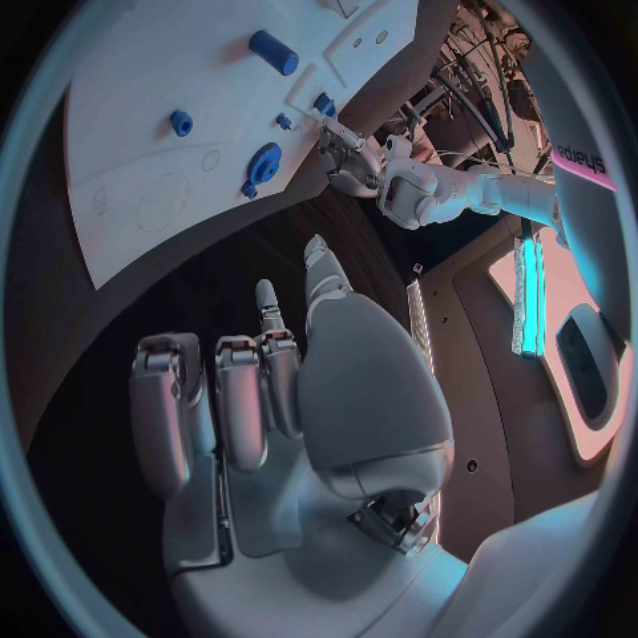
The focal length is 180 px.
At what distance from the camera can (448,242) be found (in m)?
2.082

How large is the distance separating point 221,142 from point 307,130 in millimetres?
176

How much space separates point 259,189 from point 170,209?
0.184m

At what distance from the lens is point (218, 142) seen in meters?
0.136

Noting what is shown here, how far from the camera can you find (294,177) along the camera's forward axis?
0.387 meters

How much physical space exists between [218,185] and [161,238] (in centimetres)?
9.1

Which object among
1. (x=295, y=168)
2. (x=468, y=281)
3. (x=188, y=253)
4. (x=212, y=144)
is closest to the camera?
(x=212, y=144)

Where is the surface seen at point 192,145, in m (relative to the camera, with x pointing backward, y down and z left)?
(-0.111, -0.126, 0.111)

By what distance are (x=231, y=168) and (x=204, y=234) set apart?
11.4 cm

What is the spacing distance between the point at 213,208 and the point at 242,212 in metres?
0.113

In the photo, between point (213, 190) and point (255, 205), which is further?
point (255, 205)

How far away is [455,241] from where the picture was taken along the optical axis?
2.046 meters

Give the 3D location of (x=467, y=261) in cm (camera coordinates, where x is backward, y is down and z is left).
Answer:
(-181.5, -60.7, -202.8)

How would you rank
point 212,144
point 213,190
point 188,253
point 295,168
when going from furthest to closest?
point 295,168, point 188,253, point 213,190, point 212,144

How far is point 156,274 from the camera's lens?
0.665ft

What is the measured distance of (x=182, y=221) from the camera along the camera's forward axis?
178 millimetres

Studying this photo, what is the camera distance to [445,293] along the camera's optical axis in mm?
1791

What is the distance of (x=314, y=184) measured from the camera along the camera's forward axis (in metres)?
0.566

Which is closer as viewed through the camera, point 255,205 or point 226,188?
point 226,188

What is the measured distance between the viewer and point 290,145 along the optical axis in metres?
0.248

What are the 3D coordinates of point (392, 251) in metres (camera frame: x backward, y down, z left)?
(-2.343, -0.760, -1.122)

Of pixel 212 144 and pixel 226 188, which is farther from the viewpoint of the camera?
pixel 226 188

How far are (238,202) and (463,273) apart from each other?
2.504 m
